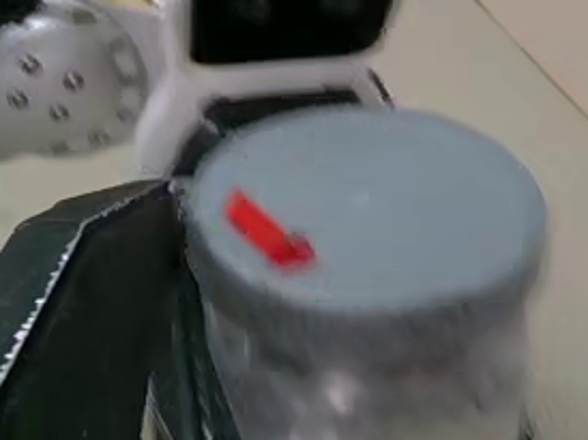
[request] Point to the lid.
[reply] <359, 217>
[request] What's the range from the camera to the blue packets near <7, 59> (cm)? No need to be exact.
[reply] not in view
